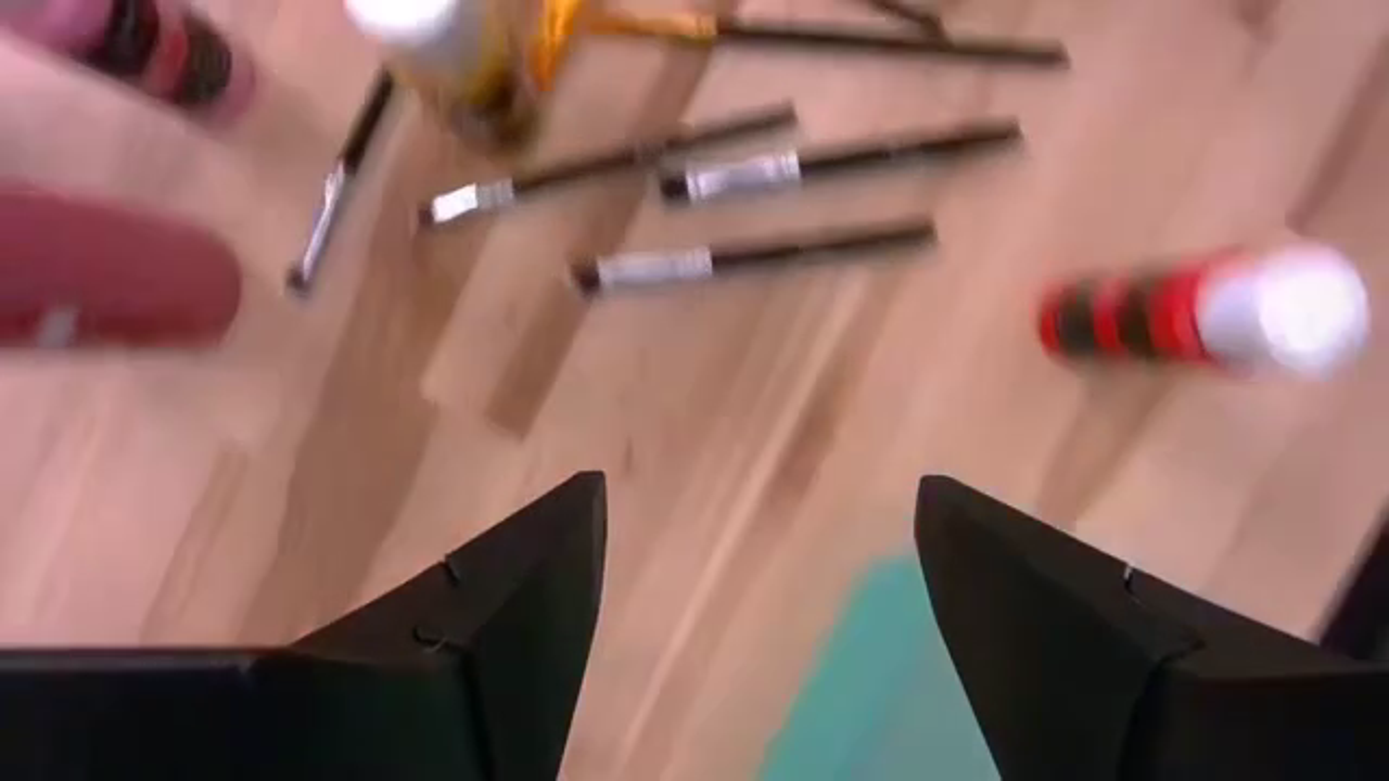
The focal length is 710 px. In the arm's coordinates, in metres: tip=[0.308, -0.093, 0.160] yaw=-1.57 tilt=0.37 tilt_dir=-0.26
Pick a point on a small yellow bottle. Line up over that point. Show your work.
Small yellow bottle: at (445, 42)
Where the gripper would land: (686, 452)
Gap right in the image: about -0.065 m
Gap up in the image: about 0.104 m
Image right, in the arm's axes = (cos(yaw), sin(yaw)) = (cos(-1.57), sin(-1.57)) = (0.001, -1.000)
Image up, in the arm's axes = (-sin(yaw), cos(yaw)) = (1.000, 0.001)
Move = gap right * image right + gap up * image up = -0.065 * (0.001, -1.000) + 0.104 * (1.000, 0.001) = (0.104, 0.065) m
Target = tip + move = (0.308, -0.093) + (0.104, 0.065) = (0.412, -0.028) m
Length of the move = sqrt(0.104^2 + 0.065^2) = 0.123 m
Lined up before moving (within 0.02 m)? 0.123 >= 0.02, so no
